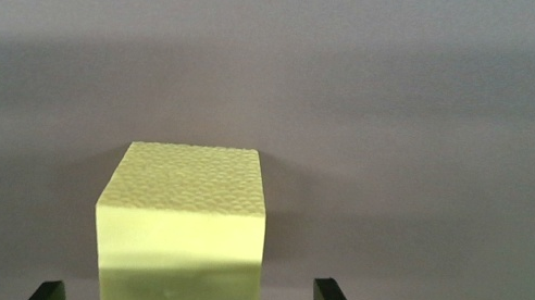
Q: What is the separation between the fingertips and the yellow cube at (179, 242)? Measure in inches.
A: 1.5
